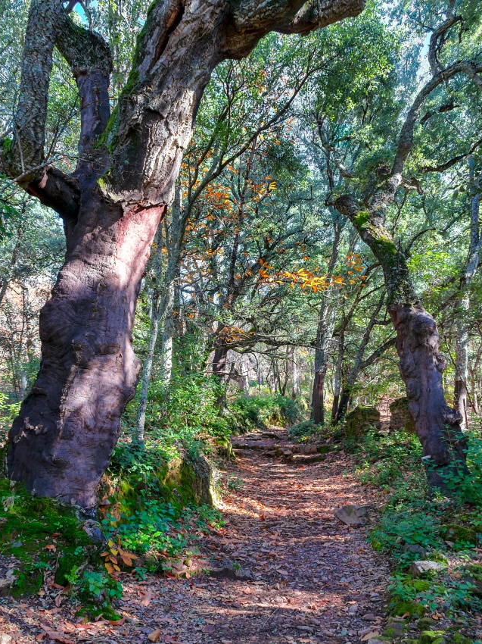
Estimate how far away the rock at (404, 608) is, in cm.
348.8
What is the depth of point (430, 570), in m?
4.05
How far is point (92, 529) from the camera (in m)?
3.90
